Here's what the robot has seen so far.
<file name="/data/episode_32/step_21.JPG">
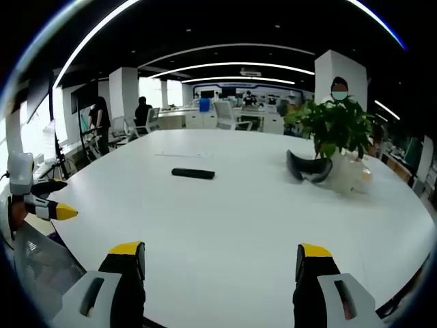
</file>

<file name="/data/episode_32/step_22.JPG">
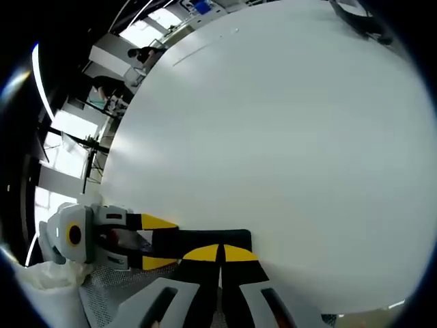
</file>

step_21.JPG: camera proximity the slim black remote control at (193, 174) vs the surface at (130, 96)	The slim black remote control at (193, 174)
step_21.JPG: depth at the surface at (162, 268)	19.3 cm
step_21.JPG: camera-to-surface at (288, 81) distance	433.0 cm
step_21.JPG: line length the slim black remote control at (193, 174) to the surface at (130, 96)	429.5 cm
